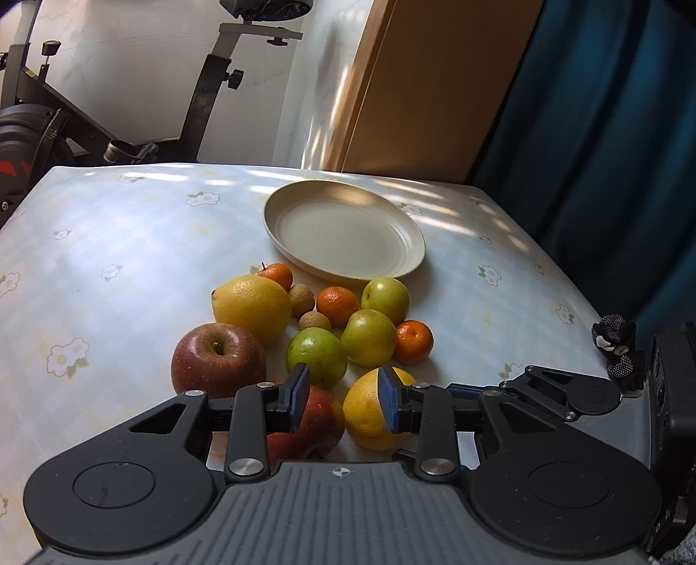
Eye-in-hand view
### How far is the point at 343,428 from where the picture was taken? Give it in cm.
18.6 centimetres

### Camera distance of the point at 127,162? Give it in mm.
501 millimetres

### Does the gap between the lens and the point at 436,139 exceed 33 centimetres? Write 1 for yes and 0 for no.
1

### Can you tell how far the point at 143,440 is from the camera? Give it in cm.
6.2 centimetres

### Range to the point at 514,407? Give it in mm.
85 millimetres

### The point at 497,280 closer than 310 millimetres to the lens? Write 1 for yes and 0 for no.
0

